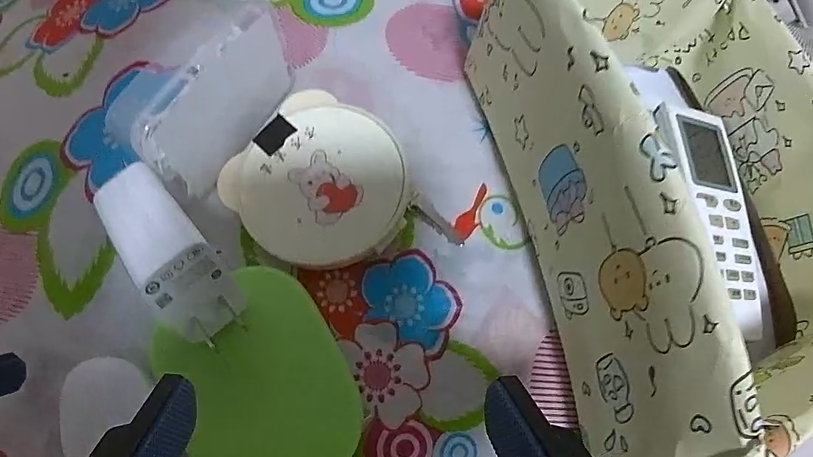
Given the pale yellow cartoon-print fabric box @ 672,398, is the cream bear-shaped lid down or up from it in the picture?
up
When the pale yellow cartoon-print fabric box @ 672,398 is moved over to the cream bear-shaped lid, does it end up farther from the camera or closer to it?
farther
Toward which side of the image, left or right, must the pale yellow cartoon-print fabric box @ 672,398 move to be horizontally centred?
left
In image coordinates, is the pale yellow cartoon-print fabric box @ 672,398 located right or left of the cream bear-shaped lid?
right
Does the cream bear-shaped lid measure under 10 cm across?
yes
